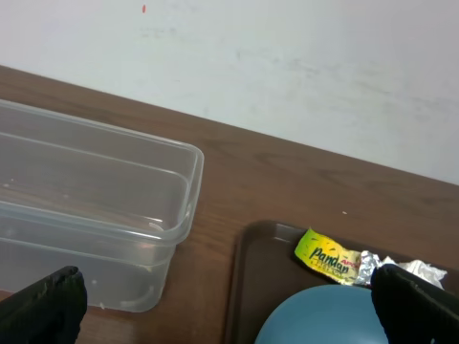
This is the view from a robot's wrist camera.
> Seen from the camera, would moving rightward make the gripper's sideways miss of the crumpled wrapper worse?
no
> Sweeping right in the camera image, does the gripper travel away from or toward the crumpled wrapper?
toward
